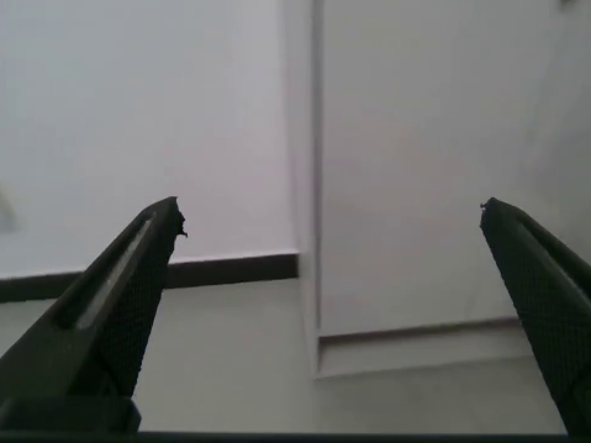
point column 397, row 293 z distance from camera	513 millimetres
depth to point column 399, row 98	348 millimetres
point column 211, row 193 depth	664 millimetres
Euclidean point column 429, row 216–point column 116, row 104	449 millimetres
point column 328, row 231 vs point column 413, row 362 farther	Point column 413, row 362
